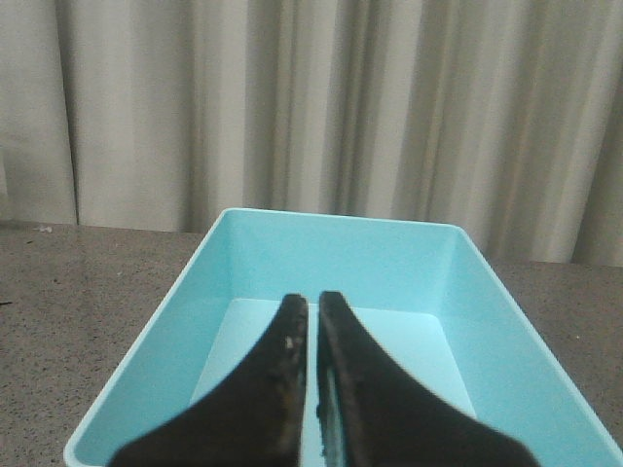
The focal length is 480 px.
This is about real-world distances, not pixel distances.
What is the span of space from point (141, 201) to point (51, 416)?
370mm

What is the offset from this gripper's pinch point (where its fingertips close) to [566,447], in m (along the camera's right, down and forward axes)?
(0.133, 0.089, 0.137)

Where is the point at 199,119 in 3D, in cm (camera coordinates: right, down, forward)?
(-16.0, -13.4, 67.9)

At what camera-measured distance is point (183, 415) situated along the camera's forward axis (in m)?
0.063

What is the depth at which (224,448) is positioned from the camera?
53mm

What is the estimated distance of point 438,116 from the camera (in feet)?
2.237

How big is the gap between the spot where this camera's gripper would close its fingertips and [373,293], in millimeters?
396

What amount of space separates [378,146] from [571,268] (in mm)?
317

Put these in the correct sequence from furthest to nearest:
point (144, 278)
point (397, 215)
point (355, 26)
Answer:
point (397, 215), point (355, 26), point (144, 278)

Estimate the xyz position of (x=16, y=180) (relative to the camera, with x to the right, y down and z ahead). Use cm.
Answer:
(-41.0, -4.6, 67.0)

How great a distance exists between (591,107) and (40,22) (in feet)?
2.304

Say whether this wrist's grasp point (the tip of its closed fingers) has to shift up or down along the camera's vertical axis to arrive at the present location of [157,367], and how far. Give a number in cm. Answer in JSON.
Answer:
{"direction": "down", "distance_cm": 6.1}

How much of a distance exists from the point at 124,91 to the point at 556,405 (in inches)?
23.09

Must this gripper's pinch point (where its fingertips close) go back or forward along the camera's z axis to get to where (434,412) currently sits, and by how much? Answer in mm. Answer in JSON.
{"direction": "back", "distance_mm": 53}

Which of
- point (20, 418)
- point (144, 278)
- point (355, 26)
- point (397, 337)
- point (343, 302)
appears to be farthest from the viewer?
point (355, 26)

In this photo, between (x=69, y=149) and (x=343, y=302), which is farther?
(x=69, y=149)

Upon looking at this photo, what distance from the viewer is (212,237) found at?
427mm

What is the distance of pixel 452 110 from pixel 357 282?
31.3cm

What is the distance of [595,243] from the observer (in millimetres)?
694

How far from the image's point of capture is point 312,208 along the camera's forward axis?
0.686 metres

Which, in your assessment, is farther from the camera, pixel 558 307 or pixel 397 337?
pixel 558 307

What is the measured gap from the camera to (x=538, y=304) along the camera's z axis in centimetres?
56.3

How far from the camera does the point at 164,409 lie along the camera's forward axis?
0.307m

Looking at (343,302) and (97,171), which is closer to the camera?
(343,302)

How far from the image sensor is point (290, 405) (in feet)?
0.214

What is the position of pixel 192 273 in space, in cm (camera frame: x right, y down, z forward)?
(-9.2, 4.6, 36.7)

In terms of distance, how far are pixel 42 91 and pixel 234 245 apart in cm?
35.2
